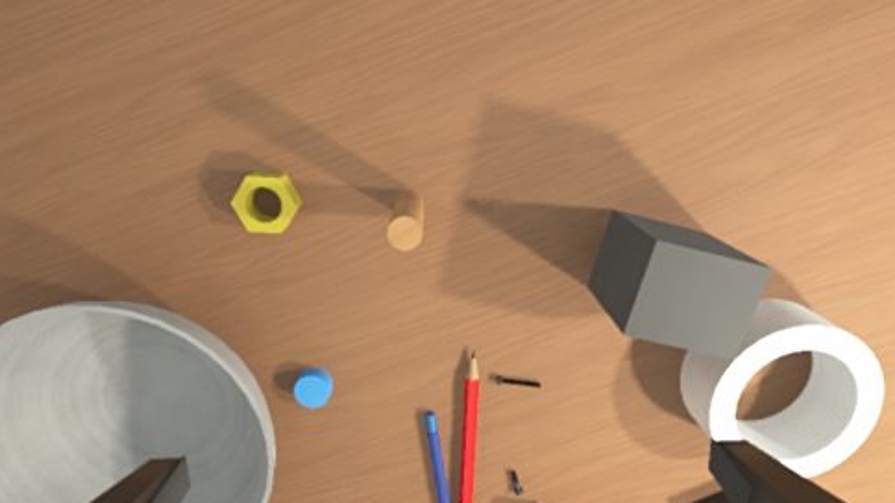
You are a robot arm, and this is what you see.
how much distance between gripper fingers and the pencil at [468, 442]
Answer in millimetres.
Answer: Looks like 313 millimetres.
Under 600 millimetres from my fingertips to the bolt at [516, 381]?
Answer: Yes
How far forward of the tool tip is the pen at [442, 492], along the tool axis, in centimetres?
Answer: 27.3 centimetres forward.
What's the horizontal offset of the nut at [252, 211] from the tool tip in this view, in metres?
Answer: For the nut at [252, 211]: 0.112 metres to the left.
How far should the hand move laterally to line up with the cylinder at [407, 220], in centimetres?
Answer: 1.8 centimetres to the left to line up with the cylinder at [407, 220].
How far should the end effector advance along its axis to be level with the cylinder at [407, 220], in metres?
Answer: 0.197 metres forward.
